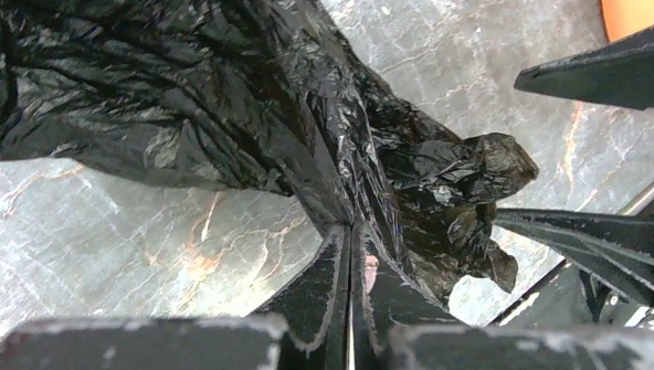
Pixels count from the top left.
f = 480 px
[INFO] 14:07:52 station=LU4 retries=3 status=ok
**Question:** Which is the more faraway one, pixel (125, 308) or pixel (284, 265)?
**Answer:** pixel (284, 265)

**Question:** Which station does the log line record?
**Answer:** The log line records station LU4.

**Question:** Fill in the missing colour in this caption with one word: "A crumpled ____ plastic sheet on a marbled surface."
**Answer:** Black

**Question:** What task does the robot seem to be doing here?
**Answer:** It seems to be gripping and handling a thin plastic bag.

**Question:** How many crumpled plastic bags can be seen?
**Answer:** There is one crumpled plastic bag.

